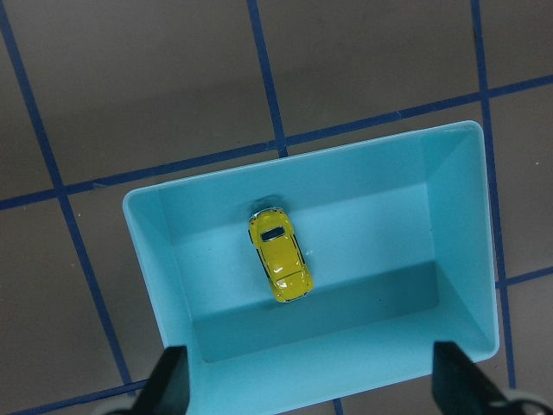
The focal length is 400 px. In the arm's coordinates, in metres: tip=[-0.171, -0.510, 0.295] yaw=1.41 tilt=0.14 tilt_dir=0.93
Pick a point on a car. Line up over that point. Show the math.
Car: pixel (273, 239)
Spot straight below the gripper: (257, 222)
Offset right in the image ≈ 0.016 m
Offset up in the image ≈ -0.018 m
Image right, in the arm's axes = (cos(yaw), sin(yaw)) = (cos(1.41), sin(1.41)) = (0.160, 0.987)
Image up, in the arm's axes = (-sin(yaw), cos(yaw)) = (-0.987, 0.160)
Move = offset right × image right + offset up × image up = 0.016 × (0.160, 0.987) + (-0.018) × (-0.987, 0.160) = (0.020, 0.013) m
Target = tip + move = (-0.171, -0.510) + (0.020, 0.013) = (-0.151, -0.497) m
Length of the move = √(0.020² + 0.013²) = 0.024 m
Lined up already (within 0.02 m)? 0.024 ≥ 0.02, so no
